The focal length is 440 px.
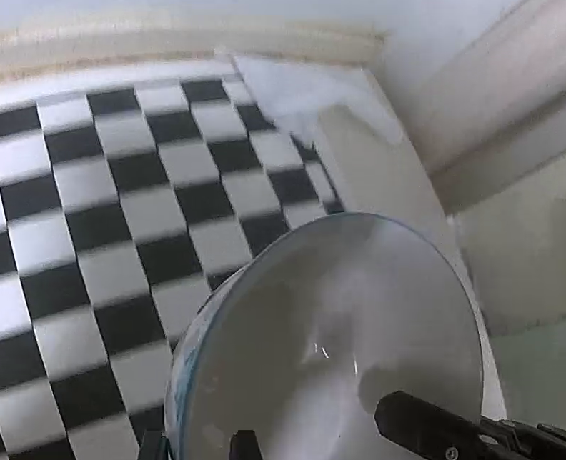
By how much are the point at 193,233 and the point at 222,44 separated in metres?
0.204

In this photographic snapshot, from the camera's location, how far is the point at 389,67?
1.722 ft

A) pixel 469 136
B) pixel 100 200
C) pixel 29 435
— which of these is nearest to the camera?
pixel 29 435

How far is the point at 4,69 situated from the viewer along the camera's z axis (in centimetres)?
31.5

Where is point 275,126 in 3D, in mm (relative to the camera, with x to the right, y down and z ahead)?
(-5, -101, 422)

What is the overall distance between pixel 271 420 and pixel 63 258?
0.216 meters

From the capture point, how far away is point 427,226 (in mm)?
469

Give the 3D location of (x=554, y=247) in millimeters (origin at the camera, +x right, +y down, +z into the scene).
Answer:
(332, 1, 461)

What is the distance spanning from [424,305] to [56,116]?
323mm

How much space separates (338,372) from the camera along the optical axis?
157 millimetres

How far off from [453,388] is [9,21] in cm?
39.7

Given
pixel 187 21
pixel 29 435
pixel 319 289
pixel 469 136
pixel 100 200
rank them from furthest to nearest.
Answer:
pixel 469 136
pixel 187 21
pixel 100 200
pixel 29 435
pixel 319 289

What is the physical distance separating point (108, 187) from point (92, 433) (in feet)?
0.617

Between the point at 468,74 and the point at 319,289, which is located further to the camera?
the point at 468,74

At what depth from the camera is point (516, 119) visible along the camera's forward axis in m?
0.419

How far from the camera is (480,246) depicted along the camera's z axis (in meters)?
0.547

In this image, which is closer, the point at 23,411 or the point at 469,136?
the point at 23,411

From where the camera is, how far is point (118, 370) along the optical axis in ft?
0.909

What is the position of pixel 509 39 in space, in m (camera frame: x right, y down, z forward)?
(0.243, -0.208, 0.385)

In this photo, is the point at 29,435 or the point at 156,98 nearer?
the point at 29,435

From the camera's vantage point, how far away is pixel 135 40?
36.4 centimetres

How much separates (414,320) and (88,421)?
225 mm

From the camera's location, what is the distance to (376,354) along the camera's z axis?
0.521 feet
